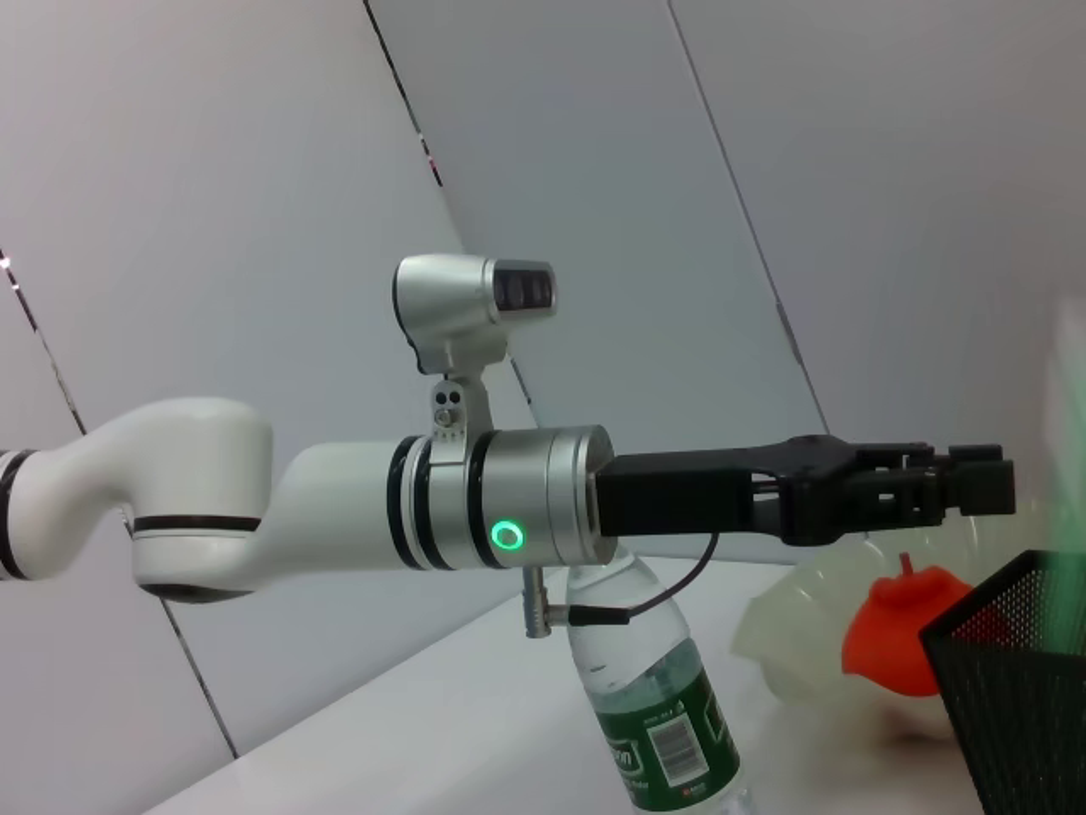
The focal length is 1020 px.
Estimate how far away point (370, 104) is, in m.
1.025
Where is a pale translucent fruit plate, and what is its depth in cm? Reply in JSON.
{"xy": [793, 627], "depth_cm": 62.6}
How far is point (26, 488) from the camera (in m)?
0.510
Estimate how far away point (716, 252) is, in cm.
76.2
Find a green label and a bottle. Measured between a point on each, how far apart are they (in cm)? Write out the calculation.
Green label: pixel (672, 747), depth ≈ 49.3 cm
Bottle: pixel (642, 674), depth ≈ 49.2 cm
Difference across the image ≈ 3.8 cm
Depth difference = 49.3 − 49.2 = 0.1 cm
Distance = √(difference across the image² + depth difference²) = √(3.8² + 0.1²) = 3.8 cm
